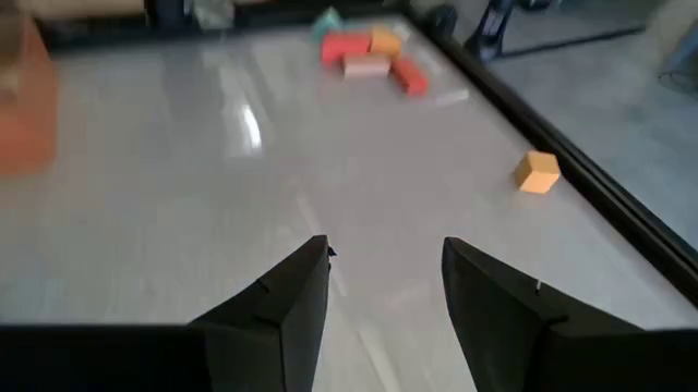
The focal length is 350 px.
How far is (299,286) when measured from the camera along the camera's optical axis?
7.1 cm

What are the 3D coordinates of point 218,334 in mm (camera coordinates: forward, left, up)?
(36, 13, -14)

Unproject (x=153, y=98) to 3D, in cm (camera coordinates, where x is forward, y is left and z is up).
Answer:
(42.3, 23.3, 11.7)

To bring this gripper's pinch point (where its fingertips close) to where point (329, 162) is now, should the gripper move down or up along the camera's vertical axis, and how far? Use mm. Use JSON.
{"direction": "up", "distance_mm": 54}

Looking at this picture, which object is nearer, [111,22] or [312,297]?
[312,297]

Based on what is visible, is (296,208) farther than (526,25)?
No

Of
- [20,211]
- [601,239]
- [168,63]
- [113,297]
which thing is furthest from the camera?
[168,63]

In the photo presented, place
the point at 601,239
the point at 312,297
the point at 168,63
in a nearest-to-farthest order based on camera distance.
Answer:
the point at 312,297
the point at 601,239
the point at 168,63

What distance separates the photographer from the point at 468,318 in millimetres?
86

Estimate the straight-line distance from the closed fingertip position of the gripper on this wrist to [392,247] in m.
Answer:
0.220

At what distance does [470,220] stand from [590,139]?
1949 millimetres

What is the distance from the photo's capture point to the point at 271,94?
44.8 centimetres

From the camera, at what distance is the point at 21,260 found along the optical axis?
0.932ft

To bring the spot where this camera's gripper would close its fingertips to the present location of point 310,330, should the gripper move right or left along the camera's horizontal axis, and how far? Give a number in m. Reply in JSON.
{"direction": "left", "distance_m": 0.019}

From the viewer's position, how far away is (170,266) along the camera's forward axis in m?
0.293

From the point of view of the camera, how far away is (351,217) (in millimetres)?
342

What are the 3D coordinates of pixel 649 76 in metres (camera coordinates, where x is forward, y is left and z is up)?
(2.370, -2.034, 0.805)

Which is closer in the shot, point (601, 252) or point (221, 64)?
point (601, 252)

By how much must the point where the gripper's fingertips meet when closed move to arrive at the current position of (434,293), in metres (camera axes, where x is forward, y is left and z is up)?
(0.191, -0.063, -0.064)

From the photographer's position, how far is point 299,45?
53.0cm

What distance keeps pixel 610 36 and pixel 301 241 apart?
3.403 meters

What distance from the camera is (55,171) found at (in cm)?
34.2

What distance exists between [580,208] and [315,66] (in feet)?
1.223

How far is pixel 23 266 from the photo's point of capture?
281mm

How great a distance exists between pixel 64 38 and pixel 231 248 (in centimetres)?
38.8

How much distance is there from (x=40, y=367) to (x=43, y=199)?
0.379 m

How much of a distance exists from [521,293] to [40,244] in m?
0.369
